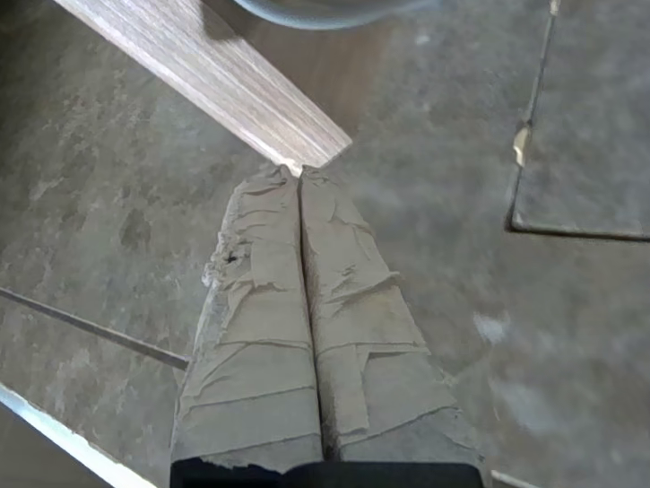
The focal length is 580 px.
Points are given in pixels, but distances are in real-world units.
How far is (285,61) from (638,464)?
5.98 inches

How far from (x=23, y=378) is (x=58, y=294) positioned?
6.1 centimetres

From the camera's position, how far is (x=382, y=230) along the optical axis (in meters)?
0.26

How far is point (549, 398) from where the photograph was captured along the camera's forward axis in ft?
0.65

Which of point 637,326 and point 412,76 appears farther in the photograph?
point 412,76

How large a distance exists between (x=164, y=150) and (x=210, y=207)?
0.08 meters

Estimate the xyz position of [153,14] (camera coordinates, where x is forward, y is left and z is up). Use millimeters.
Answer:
(126, 39, 53)

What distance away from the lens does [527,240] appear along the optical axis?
0.731 ft

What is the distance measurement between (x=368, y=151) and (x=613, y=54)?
4.15 inches

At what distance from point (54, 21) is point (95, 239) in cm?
37.7

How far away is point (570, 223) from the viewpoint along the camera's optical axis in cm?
21.6

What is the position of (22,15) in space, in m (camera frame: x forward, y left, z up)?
(0.697, 0.397, 0.301)

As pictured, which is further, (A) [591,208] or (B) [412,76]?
(B) [412,76]

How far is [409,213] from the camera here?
0.26 meters

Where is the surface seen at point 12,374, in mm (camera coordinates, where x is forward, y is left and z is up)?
(383, 221, -93)

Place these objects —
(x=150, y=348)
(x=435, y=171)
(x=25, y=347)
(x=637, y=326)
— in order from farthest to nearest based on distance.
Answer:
(x=25, y=347) > (x=150, y=348) > (x=435, y=171) > (x=637, y=326)

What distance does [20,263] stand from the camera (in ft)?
1.44

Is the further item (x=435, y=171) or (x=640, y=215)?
(x=435, y=171)

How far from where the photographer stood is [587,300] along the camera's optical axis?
0.20m

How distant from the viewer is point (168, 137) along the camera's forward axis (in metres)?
0.39

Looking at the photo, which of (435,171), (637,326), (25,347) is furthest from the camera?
(25,347)

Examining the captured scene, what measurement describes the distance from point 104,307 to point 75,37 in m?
0.35

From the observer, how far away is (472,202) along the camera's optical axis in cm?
24.1
